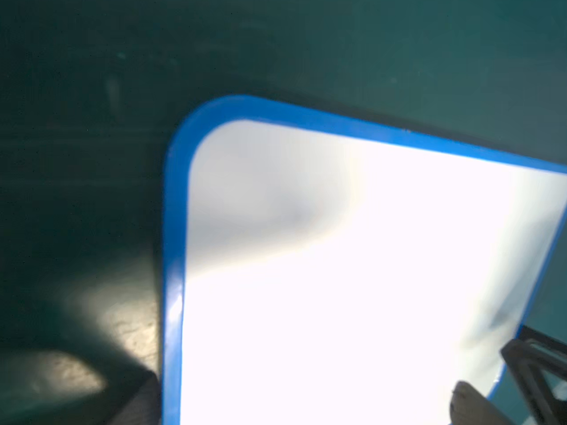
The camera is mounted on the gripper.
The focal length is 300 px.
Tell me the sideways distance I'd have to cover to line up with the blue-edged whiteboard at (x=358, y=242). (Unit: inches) That's 0.9 inches right.
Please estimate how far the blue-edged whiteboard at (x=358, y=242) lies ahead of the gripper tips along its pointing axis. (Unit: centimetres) That'd be 4.2 centimetres.
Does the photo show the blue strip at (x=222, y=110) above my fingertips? Yes.
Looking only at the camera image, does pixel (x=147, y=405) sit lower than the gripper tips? Yes.
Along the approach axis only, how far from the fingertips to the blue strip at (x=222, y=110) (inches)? About 0.8 inches.
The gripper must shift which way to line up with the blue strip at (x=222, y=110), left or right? That's left.
